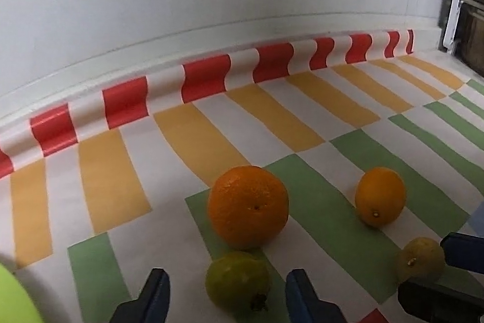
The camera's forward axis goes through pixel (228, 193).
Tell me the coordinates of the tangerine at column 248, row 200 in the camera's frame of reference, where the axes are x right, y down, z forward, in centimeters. (1.0, 0.1, 13.9)
